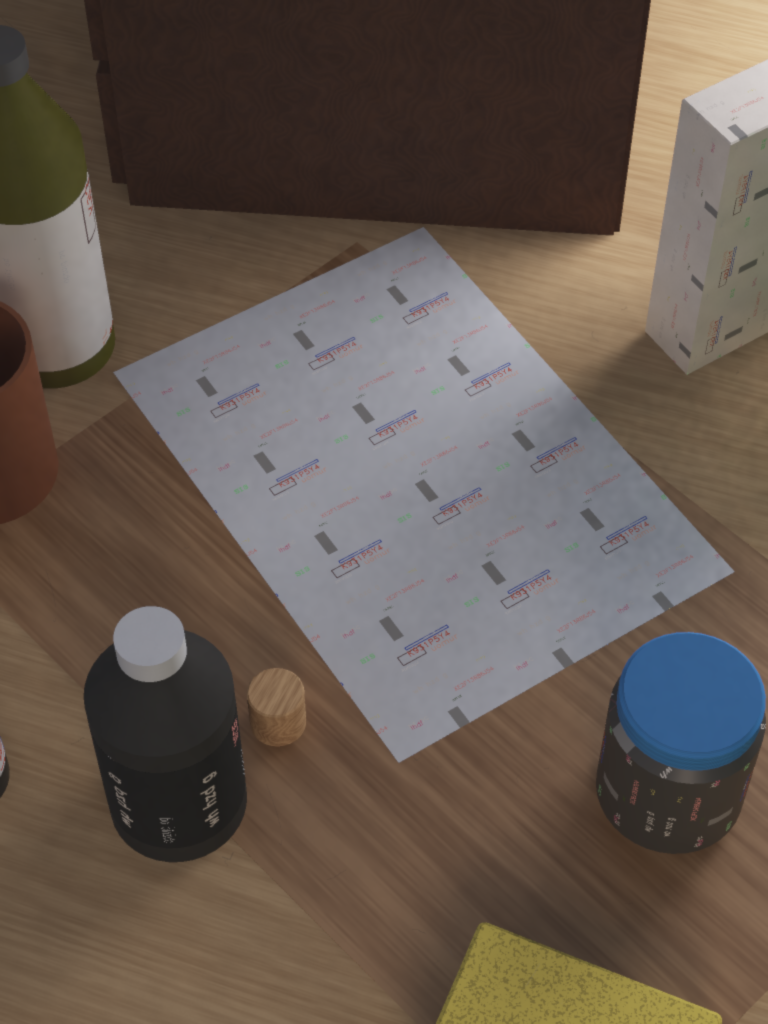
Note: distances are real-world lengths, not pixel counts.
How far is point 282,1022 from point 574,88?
1.729 feet

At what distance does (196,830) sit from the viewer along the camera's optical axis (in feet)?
3.010

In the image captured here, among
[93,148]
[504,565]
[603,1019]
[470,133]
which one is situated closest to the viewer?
[603,1019]

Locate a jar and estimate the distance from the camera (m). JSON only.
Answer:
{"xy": [680, 742], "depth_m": 0.868}

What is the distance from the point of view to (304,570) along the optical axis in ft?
3.403

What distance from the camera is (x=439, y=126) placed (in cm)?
112.2

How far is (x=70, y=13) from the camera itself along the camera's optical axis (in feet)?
4.261

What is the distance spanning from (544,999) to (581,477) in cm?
31.4

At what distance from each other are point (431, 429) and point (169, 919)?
0.317 metres

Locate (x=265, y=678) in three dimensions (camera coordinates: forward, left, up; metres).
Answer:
(0.964, 0.058, -0.081)

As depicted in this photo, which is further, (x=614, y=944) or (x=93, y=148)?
(x=93, y=148)

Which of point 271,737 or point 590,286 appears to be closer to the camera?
point 271,737

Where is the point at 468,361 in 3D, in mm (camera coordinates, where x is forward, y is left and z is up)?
(1122, -48, 85)

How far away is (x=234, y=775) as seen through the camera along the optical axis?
0.912 meters

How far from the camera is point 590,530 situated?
1.052m

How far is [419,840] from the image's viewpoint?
3.102 ft

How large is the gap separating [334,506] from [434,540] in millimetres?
58

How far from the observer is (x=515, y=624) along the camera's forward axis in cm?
101.7
